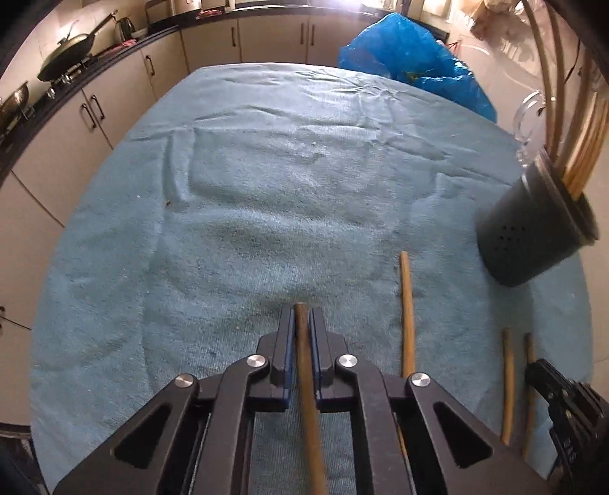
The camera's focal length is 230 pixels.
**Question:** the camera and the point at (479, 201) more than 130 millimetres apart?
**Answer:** Yes

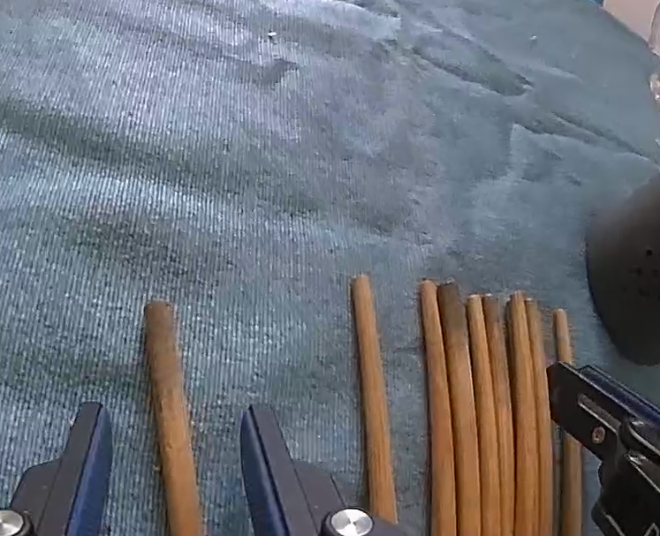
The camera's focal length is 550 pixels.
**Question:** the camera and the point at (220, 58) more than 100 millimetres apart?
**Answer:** Yes

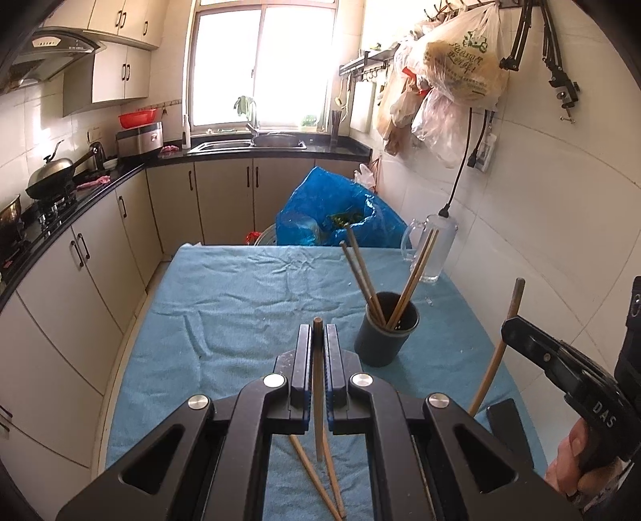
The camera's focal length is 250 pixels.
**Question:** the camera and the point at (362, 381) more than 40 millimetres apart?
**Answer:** Yes

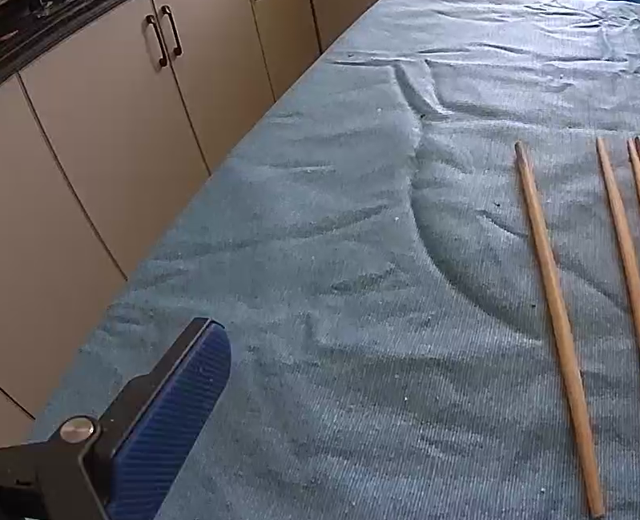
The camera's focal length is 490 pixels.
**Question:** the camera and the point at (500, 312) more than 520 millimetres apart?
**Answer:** No

